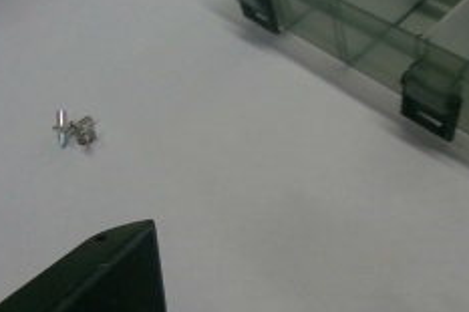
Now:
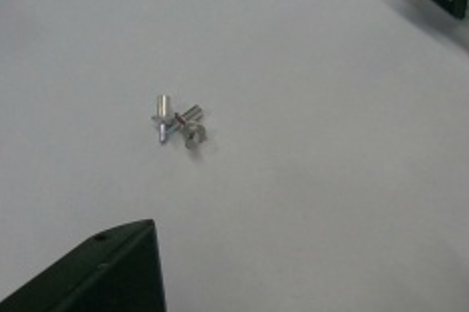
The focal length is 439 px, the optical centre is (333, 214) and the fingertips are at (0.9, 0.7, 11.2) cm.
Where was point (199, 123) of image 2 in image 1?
[90, 127]
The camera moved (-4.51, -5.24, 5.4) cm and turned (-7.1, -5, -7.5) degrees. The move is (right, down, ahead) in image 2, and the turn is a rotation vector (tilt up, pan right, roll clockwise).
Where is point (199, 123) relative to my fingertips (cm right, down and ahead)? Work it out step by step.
Same point in image 1: (90, 127)
Lens distortion: small
Without the rotation = (90, 127) rotated by (7.1, 5, 7.5) degrees = (147, 45)
Disparity in y = 45 - 123 = -78 px
Pixels from centre = 45 - 214 = -169 px
Depth = (focal length * move down - pixels from centre * move ahead) / disparity = (439 * (-5.24) - (-169) * 5.4) / (-78) = (-2300.36 - (-912.6)) / (-78) = -1387.76 / (-78) = 17.8 cm
Right of the camera = (x - centre x) * depth / focal length = (199 - 333) * 17.8 / 439 = -5.4 cm
Down from the camera = (y - centre y) * depth / focal length = (123 - 214) * 17.8 / 439 = -3.7 cm
Offset = (right, down, depth) - fingertips = (-5.4, -3.7, 17.8) - (0.9, 0.7, 11.2) = (-6.3, -4.4, 6.6) cm
Between the fingers? no
